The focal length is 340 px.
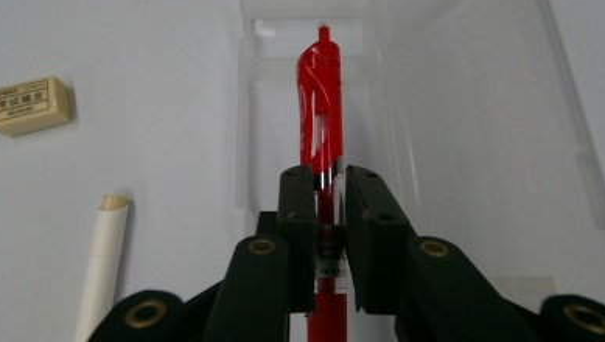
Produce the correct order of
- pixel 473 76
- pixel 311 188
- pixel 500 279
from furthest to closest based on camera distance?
pixel 473 76 > pixel 500 279 > pixel 311 188

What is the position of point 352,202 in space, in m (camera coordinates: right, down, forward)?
(0.012, 0.008, 0.084)

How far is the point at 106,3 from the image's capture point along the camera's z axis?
197 mm

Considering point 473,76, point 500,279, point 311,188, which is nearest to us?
point 311,188

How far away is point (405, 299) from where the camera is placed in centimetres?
6.9

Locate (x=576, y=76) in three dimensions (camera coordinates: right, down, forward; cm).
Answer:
(15.3, -5.3, 19.1)

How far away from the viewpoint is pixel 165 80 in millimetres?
184

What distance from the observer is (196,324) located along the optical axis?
6.0 cm

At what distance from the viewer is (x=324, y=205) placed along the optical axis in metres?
0.09

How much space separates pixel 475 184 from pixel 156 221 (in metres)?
0.16

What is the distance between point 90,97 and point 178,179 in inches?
2.76

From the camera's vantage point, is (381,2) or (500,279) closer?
(500,279)

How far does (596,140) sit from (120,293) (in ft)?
0.82

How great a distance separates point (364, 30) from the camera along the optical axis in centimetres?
19.6

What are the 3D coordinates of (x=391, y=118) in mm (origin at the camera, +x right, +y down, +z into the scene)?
(47, -28, 181)

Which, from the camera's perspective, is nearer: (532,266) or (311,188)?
(311,188)

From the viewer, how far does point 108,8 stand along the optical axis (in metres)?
0.20

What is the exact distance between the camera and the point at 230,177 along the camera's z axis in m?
0.17

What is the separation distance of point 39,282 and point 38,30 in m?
0.14

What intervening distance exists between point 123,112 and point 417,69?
16.3 centimetres

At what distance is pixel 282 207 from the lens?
7.5 centimetres

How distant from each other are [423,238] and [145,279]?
0.14 m

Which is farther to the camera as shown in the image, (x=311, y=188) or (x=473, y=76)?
(x=473, y=76)
